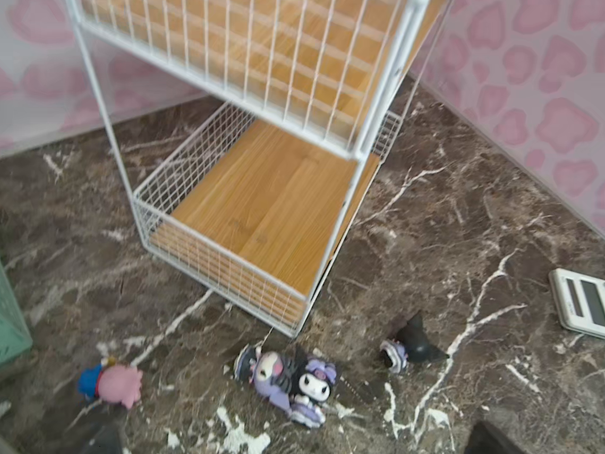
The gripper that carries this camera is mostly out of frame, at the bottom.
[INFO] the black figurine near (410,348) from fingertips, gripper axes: Right by 12.3 cm; down by 17.4 cm; forward by 21.7 cm
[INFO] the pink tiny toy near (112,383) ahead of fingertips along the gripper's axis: 16.0 cm
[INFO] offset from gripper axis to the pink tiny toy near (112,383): Left by 15.4 cm; down by 15.7 cm
